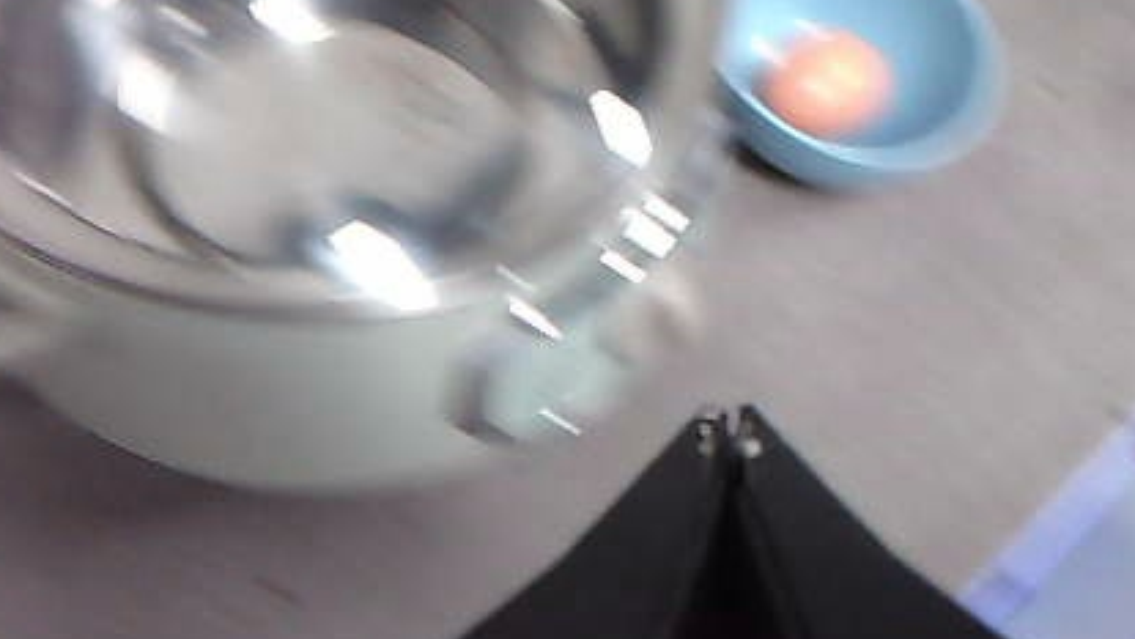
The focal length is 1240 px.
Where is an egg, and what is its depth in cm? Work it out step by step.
Pixel: (832, 83)
Edges: (792, 46), (867, 122)
Apparent size = sqrt((867 - 792)^2 + (122 - 46)^2) = 107 px
Real size ≈ 4.5 cm
Distance from the camera = focal length * real size / apparent size = 1240 * 4.5 / 107 = 52.1 cm
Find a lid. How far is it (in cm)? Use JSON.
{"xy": [352, 56], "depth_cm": 44.6}
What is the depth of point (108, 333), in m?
0.309
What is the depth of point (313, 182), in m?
0.438
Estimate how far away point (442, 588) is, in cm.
40.7
